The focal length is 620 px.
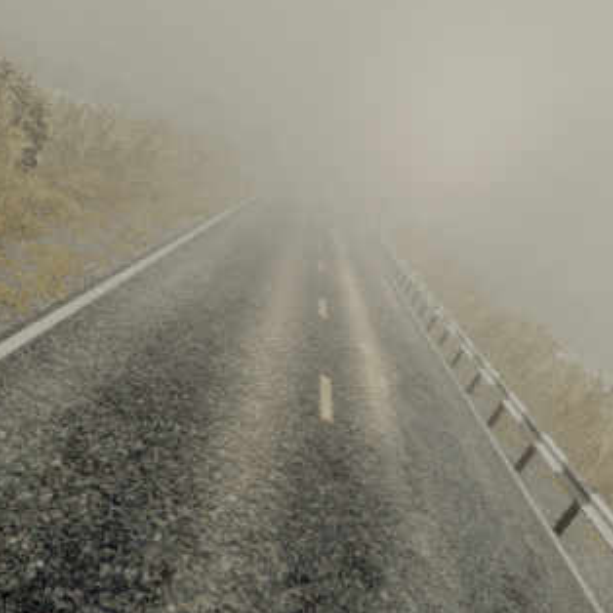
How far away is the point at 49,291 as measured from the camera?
8504 mm

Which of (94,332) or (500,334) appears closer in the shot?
(94,332)

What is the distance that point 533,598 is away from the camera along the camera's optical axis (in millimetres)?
6415

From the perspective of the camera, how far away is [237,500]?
5.35 meters

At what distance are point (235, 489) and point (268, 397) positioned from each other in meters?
2.53

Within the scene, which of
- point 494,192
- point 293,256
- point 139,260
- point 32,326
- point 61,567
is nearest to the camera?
point 61,567

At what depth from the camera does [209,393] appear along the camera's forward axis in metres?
7.27

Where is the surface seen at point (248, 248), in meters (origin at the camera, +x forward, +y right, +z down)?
(17.62, -1.65, -1.48)

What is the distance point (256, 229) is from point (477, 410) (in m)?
10.9

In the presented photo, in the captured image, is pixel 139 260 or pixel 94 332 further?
pixel 139 260

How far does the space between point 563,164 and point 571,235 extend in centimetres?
750

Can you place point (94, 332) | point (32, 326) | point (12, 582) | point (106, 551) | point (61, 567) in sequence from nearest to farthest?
point (12, 582) → point (61, 567) → point (106, 551) → point (32, 326) → point (94, 332)

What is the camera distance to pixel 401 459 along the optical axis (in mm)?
8186

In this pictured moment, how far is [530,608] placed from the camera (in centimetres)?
616

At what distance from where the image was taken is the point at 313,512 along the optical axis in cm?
577

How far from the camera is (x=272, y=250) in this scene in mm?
19026

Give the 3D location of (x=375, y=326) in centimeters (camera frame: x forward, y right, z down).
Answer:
(1578, 168, 61)

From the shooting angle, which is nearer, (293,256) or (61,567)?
(61,567)

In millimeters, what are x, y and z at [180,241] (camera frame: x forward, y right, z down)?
(14779, -2975, -1430)

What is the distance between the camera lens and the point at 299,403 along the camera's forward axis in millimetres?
8315
